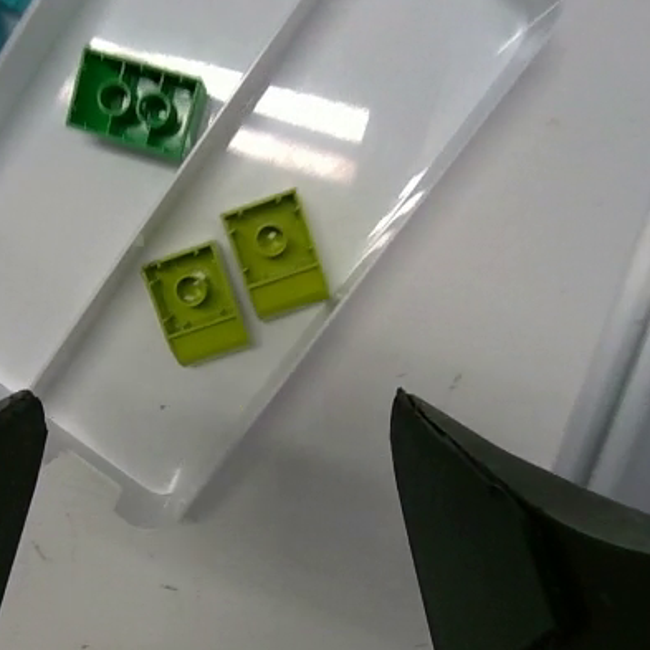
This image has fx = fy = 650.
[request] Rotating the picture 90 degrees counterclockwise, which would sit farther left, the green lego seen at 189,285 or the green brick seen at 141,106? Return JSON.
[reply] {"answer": "the green brick"}
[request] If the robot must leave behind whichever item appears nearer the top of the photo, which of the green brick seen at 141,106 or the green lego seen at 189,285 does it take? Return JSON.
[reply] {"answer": "the green lego"}
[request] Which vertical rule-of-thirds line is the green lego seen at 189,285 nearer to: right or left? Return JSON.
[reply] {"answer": "left"}
